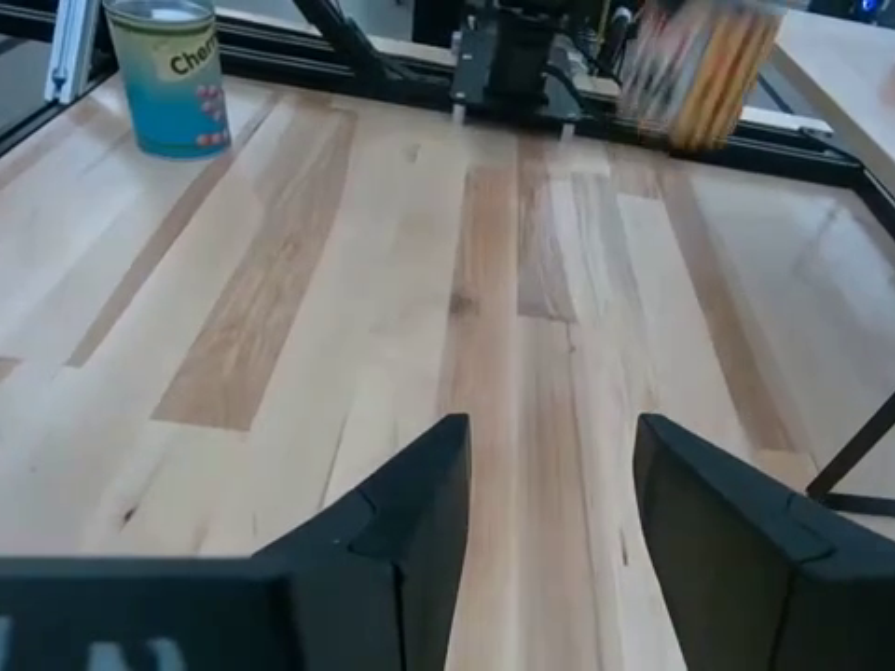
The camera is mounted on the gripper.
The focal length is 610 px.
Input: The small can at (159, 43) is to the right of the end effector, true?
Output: no
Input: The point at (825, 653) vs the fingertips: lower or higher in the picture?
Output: lower
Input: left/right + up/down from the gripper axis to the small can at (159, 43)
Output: left: 23.5 cm, up: 9.9 cm
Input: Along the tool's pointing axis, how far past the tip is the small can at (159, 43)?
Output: approx. 34.3 cm
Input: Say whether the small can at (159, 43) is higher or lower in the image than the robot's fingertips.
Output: higher
